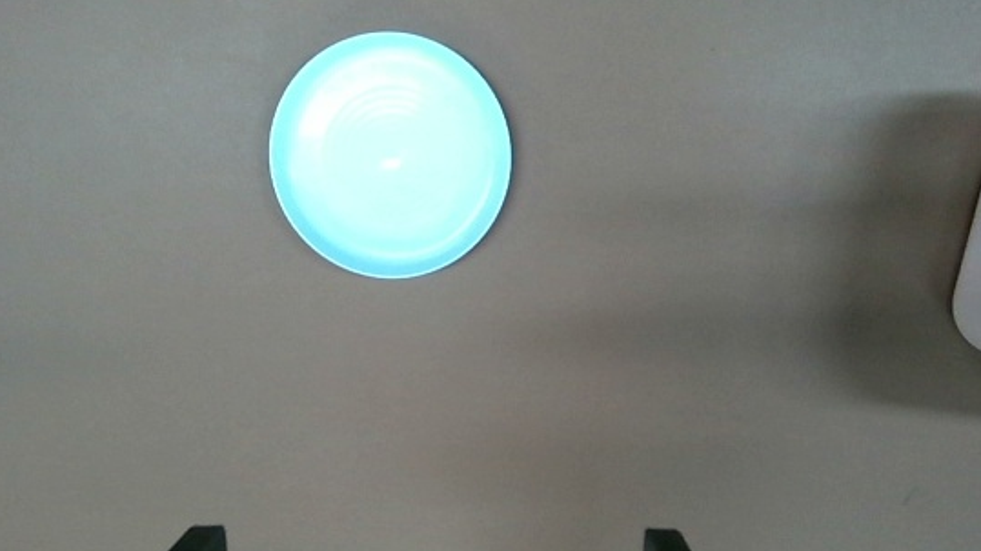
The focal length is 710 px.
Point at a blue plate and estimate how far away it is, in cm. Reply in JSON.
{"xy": [390, 135], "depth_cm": 54.9}
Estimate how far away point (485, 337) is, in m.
0.588
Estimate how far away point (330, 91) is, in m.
0.542
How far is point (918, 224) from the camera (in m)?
0.559
